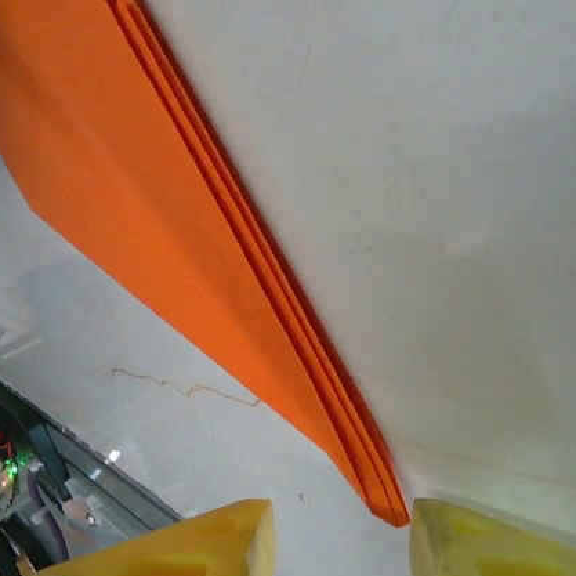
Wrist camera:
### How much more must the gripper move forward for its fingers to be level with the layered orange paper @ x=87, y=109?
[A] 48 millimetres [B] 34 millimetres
A

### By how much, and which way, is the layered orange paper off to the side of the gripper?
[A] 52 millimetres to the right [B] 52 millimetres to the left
B

